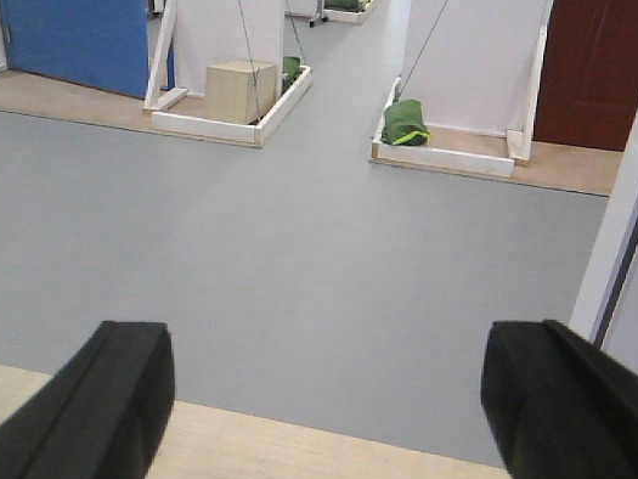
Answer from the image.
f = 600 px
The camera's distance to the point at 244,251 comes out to 205 centimetres.
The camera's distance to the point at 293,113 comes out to 325 centimetres.
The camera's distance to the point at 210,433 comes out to 134 centimetres.
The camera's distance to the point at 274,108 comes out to 303 centimetres.
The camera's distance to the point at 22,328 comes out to 164 centimetres.
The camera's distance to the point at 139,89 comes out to 325 centimetres.
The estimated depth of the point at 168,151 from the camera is 273 centimetres.
